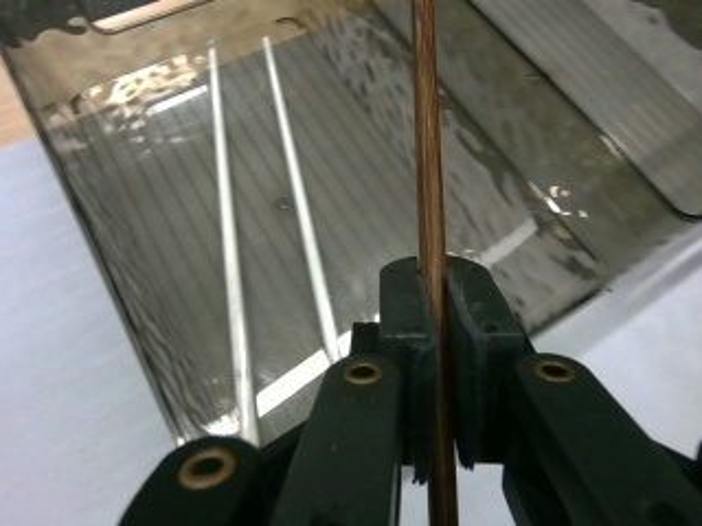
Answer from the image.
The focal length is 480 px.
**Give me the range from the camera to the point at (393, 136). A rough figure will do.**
roughly 0.27 metres

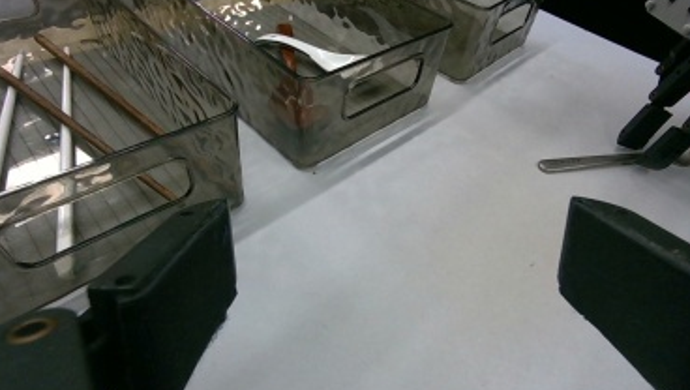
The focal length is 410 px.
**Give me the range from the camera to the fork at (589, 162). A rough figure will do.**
roughly 0.33 metres

